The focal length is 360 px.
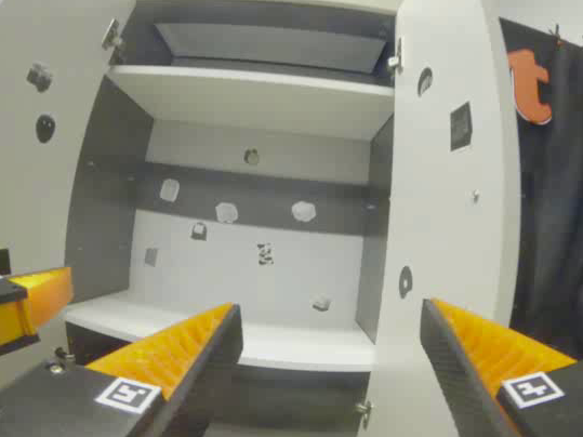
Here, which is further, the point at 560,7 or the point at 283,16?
the point at 560,7

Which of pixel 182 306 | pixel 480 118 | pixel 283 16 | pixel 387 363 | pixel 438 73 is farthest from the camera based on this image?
pixel 182 306

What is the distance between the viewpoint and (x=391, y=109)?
1.751 ft

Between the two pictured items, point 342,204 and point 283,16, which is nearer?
point 283,16

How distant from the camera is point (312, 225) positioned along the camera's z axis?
720mm

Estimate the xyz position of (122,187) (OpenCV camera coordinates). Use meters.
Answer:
(-0.341, -0.057, 0.636)

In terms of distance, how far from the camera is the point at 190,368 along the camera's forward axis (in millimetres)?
101

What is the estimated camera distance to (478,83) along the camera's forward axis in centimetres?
21.7

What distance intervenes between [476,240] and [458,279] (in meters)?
0.040

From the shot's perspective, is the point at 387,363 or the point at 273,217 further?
the point at 273,217

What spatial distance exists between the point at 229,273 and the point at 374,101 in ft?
1.568

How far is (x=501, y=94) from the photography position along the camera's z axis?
0.623ft

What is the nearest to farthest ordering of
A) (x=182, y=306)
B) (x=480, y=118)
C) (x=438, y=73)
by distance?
(x=480, y=118) → (x=438, y=73) → (x=182, y=306)

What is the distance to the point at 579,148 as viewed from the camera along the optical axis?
2.496 ft

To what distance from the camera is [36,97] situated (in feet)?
1.003

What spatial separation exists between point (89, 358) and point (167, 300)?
0.849 feet

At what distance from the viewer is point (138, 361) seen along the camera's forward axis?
0.330 feet

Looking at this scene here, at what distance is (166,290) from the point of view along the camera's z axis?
711mm

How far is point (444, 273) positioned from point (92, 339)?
0.530m

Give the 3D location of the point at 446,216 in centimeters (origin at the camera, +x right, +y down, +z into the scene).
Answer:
(12.9, 0.2, 27.0)

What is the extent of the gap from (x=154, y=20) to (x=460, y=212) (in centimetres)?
67.3

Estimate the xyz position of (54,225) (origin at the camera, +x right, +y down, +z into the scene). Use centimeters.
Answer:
(-33.2, 2.7, 40.3)

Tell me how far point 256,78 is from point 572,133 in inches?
37.66
